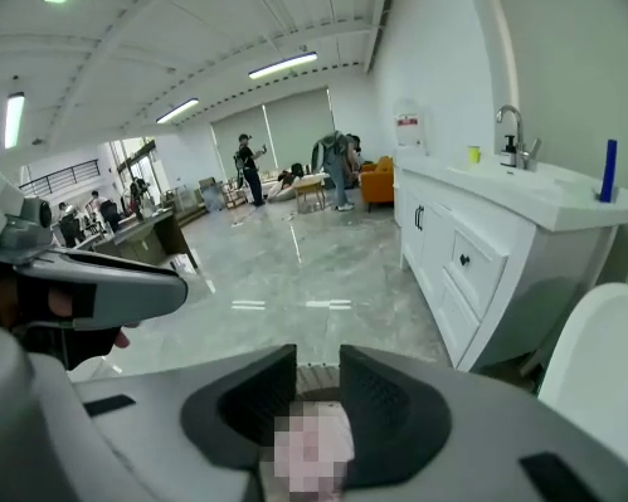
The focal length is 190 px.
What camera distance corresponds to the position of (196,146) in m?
4.659

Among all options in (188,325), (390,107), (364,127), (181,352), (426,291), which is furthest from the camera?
(364,127)

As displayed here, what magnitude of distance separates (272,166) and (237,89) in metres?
2.115

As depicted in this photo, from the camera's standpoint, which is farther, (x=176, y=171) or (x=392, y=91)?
(x=176, y=171)

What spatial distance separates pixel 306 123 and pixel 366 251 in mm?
4014

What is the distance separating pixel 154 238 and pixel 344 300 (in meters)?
2.151

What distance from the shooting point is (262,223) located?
10.253ft

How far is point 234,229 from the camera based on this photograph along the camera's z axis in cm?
315.0

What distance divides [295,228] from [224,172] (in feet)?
12.809

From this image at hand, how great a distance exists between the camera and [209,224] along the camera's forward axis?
395.9 cm

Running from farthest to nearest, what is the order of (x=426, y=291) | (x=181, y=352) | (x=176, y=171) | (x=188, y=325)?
(x=176, y=171) → (x=188, y=325) → (x=181, y=352) → (x=426, y=291)

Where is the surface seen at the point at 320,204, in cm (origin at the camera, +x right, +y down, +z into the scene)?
(11.5, -85.7, 344.9)

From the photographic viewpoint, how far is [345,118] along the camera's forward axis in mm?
3870

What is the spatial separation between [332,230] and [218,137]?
467.7cm

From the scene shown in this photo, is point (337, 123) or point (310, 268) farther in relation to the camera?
point (337, 123)

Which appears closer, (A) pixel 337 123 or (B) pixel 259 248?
(B) pixel 259 248

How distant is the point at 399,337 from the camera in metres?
0.888

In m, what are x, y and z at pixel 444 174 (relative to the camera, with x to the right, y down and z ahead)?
(0.437, -0.259, 0.541)

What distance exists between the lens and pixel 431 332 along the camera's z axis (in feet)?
2.827

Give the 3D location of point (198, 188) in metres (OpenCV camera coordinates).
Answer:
(-3.609, -1.972, 5.279)

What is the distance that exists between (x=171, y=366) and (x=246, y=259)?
1288 millimetres

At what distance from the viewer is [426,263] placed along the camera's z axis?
86.1 cm

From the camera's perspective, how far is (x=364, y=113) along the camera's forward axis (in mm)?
3729
